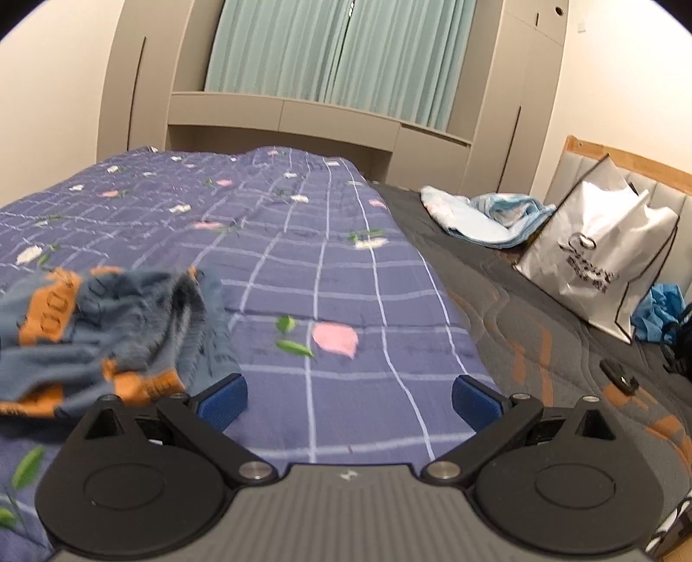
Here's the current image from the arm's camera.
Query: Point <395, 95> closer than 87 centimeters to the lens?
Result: No
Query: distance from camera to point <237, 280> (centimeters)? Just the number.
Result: 30.6
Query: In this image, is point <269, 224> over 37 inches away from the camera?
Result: No
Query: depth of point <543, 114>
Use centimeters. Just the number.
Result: 157.2
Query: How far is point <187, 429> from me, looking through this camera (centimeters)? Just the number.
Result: 6.7
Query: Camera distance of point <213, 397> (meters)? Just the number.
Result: 0.098
